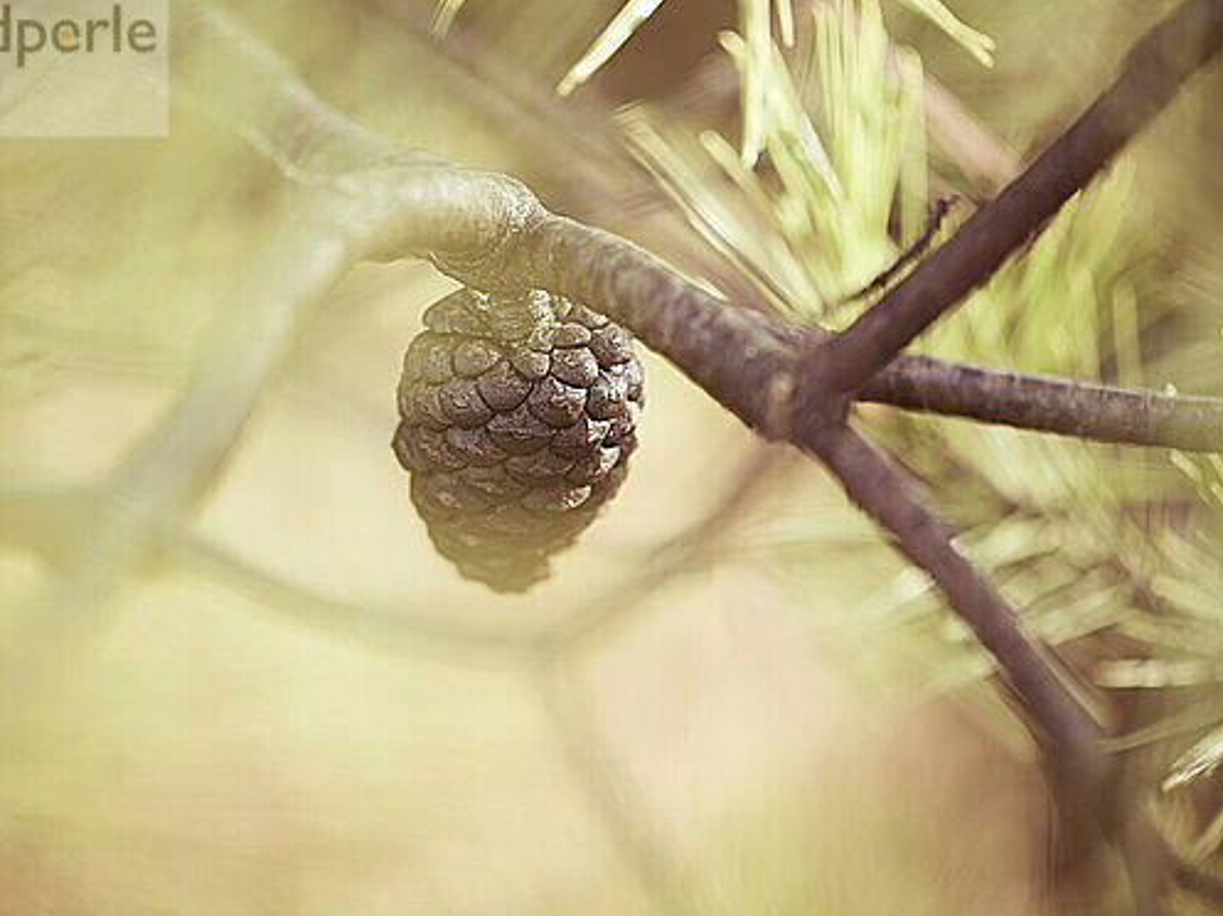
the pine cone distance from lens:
34 centimeters
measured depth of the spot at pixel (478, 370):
34 centimeters
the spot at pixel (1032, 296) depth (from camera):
45 centimeters
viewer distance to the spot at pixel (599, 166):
46 centimeters
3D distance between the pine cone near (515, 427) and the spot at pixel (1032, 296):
16 centimeters
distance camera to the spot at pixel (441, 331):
35 centimeters
